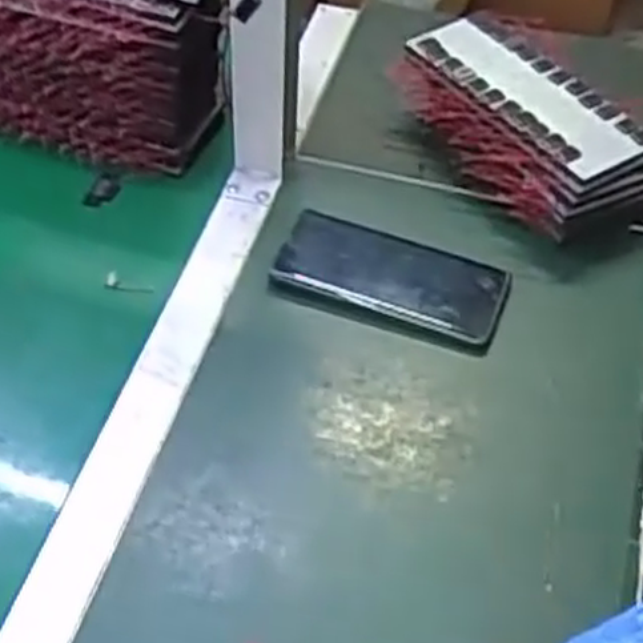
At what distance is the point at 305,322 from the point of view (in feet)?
2.313

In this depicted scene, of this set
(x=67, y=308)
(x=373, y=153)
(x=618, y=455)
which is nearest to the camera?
(x=618, y=455)

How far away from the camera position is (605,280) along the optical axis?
742 mm

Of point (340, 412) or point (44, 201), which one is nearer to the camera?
point (340, 412)

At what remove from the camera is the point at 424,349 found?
2.285 feet

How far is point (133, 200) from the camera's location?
2.583 feet

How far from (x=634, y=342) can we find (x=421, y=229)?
172mm

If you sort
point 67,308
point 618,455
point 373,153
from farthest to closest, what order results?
point 373,153 → point 67,308 → point 618,455

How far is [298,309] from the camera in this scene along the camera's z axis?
2.342ft

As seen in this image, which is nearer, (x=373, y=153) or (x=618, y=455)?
(x=618, y=455)

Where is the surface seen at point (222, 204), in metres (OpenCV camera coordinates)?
(-0.076, -0.090, 0.784)

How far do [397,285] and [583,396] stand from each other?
0.146 meters

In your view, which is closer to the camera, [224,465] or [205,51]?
[224,465]

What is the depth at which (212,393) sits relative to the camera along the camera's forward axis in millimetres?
671

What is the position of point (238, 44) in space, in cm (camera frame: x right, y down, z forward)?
(-5.9, -19.9, 73.3)

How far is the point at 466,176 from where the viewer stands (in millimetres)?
795

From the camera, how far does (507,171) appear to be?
29.99 inches

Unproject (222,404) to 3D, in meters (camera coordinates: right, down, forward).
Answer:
(-0.065, 0.054, 0.669)

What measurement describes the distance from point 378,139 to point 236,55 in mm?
142

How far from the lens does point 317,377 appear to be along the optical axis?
2.238 ft

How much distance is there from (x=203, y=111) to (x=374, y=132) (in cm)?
14.0

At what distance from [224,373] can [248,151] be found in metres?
0.205

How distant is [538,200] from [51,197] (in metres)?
0.372
